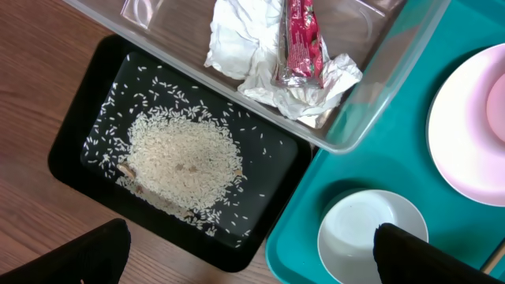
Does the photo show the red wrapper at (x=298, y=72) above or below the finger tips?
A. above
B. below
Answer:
A
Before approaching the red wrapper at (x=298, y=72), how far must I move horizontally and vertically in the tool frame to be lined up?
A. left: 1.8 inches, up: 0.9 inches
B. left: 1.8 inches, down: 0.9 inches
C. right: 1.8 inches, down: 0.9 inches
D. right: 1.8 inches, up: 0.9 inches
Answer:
D
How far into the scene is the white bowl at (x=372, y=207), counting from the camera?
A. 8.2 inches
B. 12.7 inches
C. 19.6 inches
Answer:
B
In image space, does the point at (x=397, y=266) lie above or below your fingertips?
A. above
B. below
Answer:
B
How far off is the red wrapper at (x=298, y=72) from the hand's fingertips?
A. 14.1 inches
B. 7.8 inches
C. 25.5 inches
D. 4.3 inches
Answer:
B
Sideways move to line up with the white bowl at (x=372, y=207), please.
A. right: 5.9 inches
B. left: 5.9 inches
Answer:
A
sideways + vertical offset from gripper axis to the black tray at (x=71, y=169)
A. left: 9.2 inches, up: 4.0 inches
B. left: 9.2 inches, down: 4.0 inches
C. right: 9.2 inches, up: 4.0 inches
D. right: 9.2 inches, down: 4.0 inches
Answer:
B
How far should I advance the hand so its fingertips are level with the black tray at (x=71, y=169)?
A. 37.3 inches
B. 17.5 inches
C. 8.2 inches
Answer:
C
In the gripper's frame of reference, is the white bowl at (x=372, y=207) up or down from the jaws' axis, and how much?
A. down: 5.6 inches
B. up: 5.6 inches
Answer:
A
